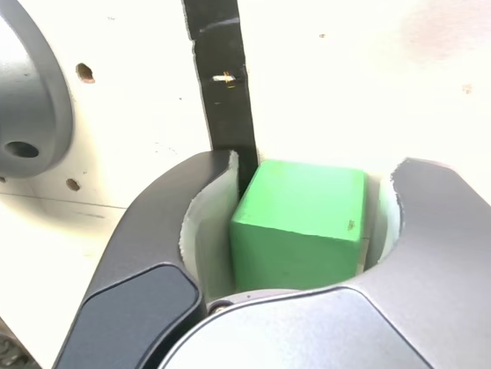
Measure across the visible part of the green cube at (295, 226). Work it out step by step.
Actual size ≈ 3.9 cm
Edges: (231, 224), (362, 230)
Size in the image = √((362 - 231)² + (230 - 224)²) = 131 px
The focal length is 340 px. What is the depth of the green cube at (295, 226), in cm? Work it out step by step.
Depth = focal length × actual size / size in the image = 340 × 3.9 / 131 = 10.1 cm
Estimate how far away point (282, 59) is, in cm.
11.3
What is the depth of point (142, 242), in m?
0.081
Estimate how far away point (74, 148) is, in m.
0.171
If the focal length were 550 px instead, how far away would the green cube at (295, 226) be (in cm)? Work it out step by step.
Depth = focal length × actual size / size in the image = 550 × 3.9 / 131 = 16.4 cm
